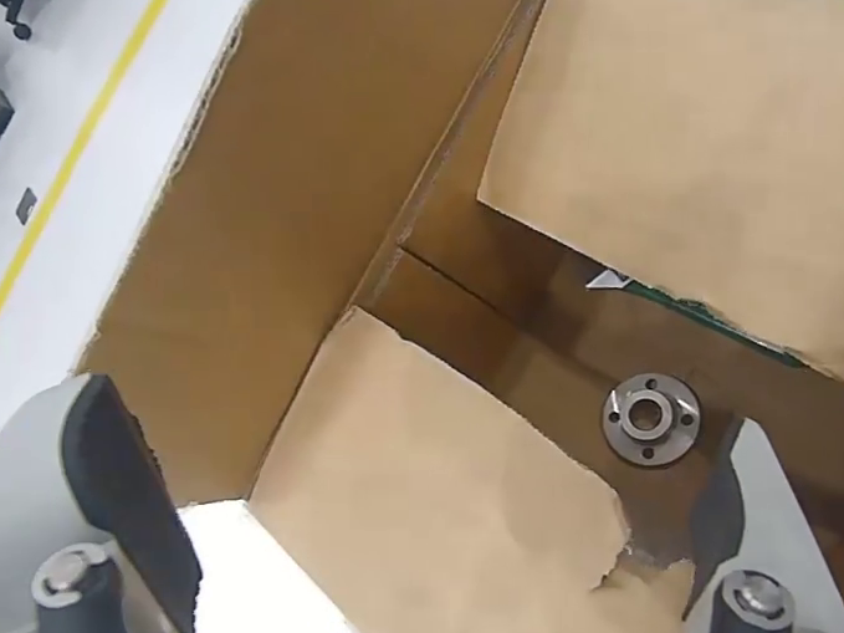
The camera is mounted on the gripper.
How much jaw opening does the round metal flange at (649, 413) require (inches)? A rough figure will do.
approximately 2 in
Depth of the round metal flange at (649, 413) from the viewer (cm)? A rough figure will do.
approximately 36 cm
